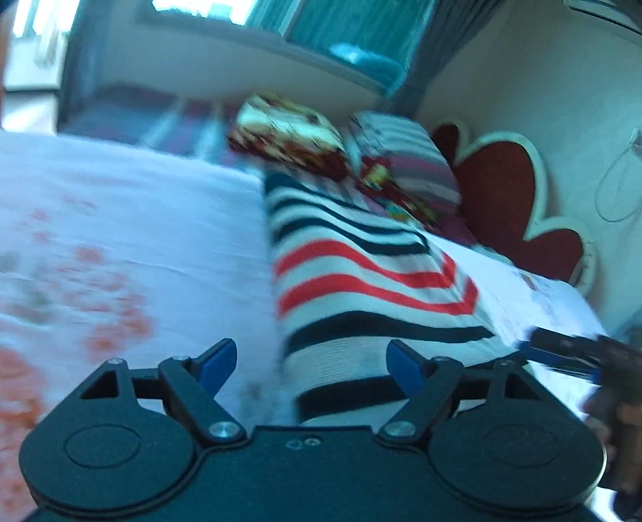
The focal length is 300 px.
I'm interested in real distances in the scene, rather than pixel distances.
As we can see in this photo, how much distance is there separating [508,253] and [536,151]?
54.9 cm

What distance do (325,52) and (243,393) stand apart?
1.859 metres

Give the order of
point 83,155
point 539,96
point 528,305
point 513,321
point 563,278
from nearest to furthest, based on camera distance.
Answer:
point 83,155
point 513,321
point 528,305
point 563,278
point 539,96

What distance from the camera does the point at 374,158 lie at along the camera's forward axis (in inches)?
50.10

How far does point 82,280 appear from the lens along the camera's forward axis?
16.4cm

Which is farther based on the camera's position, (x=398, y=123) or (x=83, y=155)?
(x=398, y=123)

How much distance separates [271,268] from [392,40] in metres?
1.995

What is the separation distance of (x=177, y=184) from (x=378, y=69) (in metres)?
1.862

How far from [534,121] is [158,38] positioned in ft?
6.777

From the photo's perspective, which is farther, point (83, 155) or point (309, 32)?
point (309, 32)

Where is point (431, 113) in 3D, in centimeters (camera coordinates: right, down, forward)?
(78.1, -106.6, 166.9)

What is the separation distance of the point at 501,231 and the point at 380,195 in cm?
65.8

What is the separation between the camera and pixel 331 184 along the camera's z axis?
1146mm

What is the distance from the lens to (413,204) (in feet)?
4.157

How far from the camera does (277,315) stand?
0.224 meters

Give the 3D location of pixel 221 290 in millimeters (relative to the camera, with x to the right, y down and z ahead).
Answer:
(-70, 12, 220)

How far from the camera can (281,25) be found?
1251 mm

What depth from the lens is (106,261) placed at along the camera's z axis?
184 mm

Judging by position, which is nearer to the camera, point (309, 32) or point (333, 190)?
point (333, 190)

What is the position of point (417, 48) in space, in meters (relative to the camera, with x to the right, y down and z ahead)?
(0.618, -1.334, 1.315)

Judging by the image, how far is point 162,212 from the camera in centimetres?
24.6

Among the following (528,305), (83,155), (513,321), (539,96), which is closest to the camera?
(83,155)

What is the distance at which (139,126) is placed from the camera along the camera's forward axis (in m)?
0.918
